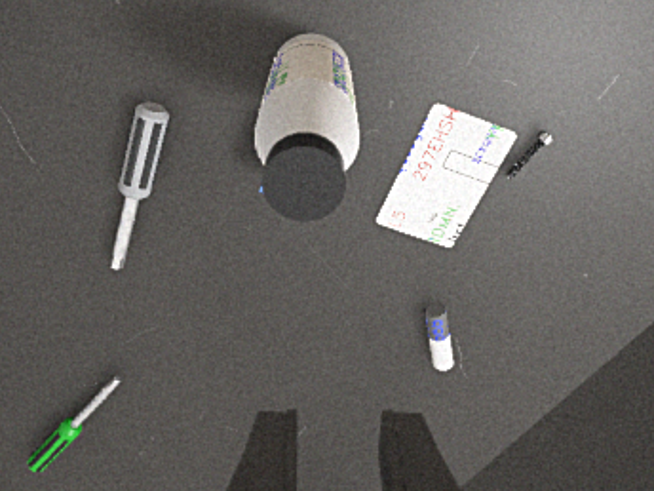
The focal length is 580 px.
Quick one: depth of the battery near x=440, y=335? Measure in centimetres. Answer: 40.8 centimetres
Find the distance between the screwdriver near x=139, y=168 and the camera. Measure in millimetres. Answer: 330 millimetres
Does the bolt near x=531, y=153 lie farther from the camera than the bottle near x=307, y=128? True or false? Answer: True
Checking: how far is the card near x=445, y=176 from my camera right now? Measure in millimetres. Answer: 355 millimetres
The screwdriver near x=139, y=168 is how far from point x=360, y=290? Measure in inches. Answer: 6.6 inches
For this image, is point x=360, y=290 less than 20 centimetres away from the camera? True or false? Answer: False
